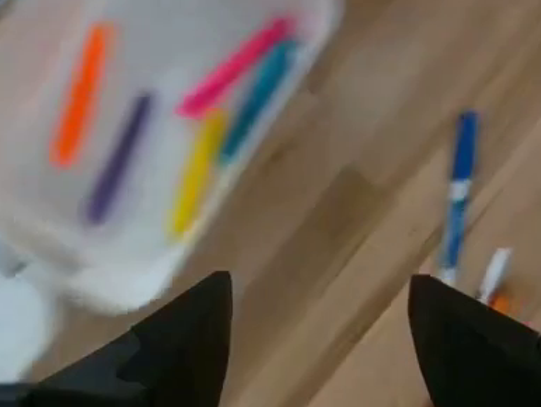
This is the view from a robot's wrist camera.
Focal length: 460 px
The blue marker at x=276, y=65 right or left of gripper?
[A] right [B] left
[B]
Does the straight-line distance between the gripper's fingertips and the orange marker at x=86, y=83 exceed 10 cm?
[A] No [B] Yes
[B]
